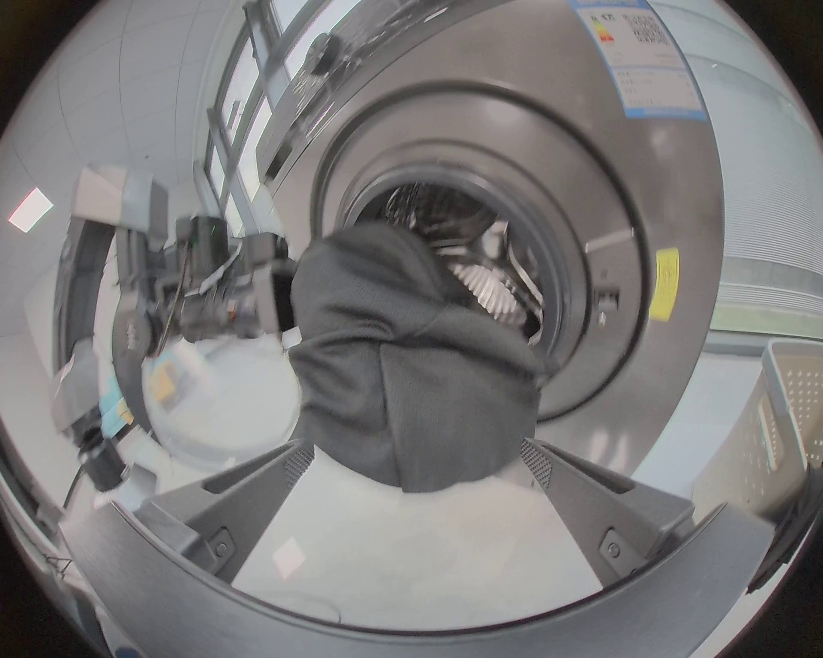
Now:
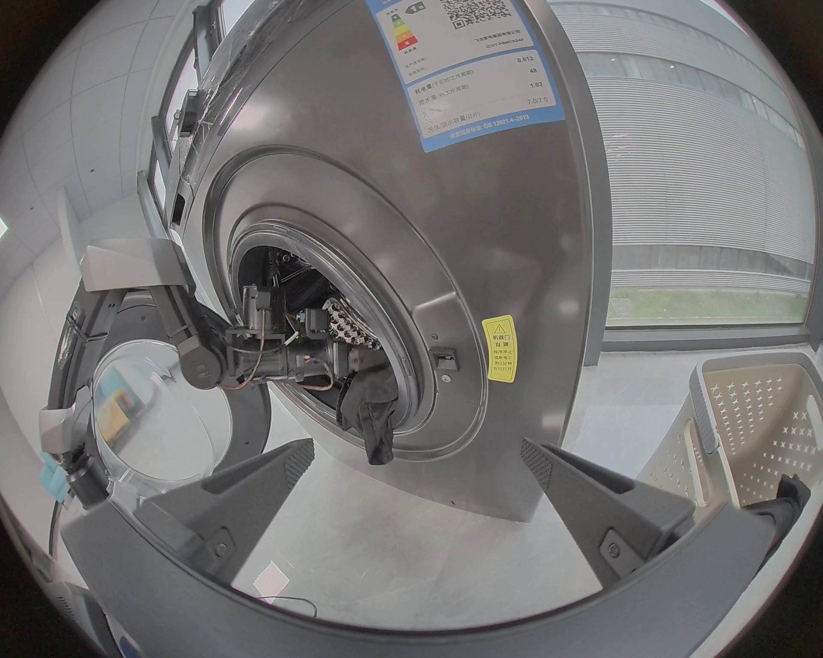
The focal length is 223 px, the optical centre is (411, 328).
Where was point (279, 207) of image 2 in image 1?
[445, 143]
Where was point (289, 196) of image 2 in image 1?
[465, 132]
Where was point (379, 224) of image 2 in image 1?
[573, 164]
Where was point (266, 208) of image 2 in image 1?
[425, 145]
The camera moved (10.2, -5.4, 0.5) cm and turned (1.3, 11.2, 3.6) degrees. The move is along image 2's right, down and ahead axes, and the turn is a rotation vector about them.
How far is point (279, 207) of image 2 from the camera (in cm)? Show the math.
Same point in image 1: (445, 143)
Lens distortion: too large to triangulate
Depth by eye ≈ 16.0 cm
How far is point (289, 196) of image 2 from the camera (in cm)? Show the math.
Same point in image 1: (465, 132)
Lens distortion: too large to triangulate
Depth by eye ≈ 14.7 cm
